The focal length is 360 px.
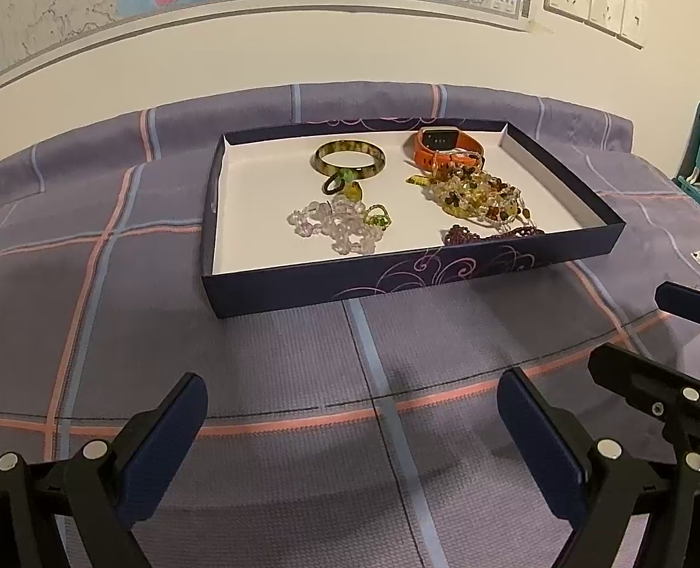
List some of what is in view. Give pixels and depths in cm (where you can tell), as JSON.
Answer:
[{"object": "purple checked cloth", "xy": [290, 367], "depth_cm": 16.9}, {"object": "dark red bead strand", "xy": [489, 235]}, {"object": "shallow dark blue box tray", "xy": [406, 274], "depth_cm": 19.5}, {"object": "green-brown bangle", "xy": [349, 156]}, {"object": "clear bead bracelet", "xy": [334, 225]}, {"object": "orange watch", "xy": [442, 145]}]

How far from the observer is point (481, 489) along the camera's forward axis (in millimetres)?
128

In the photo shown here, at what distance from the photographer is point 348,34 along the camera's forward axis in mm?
328

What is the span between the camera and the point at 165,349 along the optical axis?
0.169 metres

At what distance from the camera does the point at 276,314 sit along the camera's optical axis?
0.626ft

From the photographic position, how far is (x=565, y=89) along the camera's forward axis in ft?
1.356

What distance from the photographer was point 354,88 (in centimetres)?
36.4

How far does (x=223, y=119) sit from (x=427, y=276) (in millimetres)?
290

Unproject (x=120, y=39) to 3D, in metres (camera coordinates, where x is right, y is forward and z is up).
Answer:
(-0.250, 0.261, 0.264)

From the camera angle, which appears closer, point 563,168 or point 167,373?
point 167,373

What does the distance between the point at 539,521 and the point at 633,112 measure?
2.304ft

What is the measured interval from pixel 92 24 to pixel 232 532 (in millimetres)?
463

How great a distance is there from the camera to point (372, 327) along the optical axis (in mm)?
187

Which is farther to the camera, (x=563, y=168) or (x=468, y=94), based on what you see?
(x=468, y=94)

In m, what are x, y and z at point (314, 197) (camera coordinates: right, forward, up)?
(-0.027, 0.268, 0.067)

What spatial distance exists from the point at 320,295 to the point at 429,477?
10.8 cm

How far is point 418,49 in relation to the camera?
0.354 metres

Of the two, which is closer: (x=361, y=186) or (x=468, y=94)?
(x=361, y=186)
